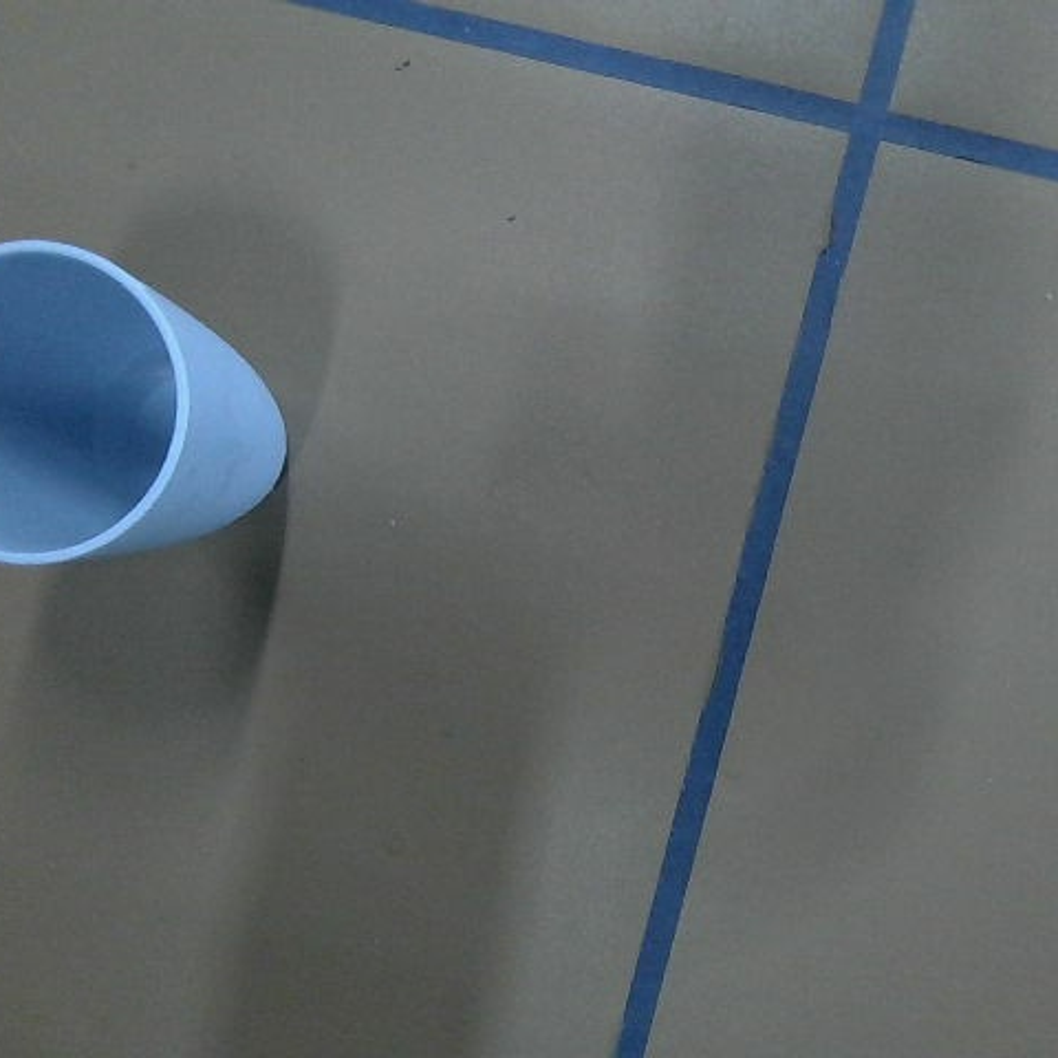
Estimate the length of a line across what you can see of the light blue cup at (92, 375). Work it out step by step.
Actual size: about 7.2 cm
Endpoints: (92, 254), (92, 556)
Size in pixels = 556 - 254 = 302 px
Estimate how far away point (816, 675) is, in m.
0.34
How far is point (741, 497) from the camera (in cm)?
33.9
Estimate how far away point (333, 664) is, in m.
0.34
